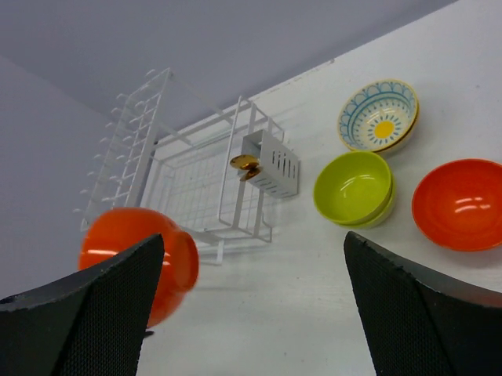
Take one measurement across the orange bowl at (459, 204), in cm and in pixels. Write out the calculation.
Physical size ≈ 11.0 cm
Edge pixels: (456, 160), (456, 250)
Size in the image = 250 − 160 = 90 px
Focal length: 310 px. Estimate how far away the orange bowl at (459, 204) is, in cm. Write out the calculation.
Depth = focal length × physical size / size in the image = 310 × 11.0 / 90 = 37.9 cm
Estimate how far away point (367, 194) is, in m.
0.46
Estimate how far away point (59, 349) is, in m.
0.07
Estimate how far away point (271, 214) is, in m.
0.60
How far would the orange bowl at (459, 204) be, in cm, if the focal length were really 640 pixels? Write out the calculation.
Depth = focal length × physical size / size in the image = 640 × 11.0 / 90 = 78.2 cm
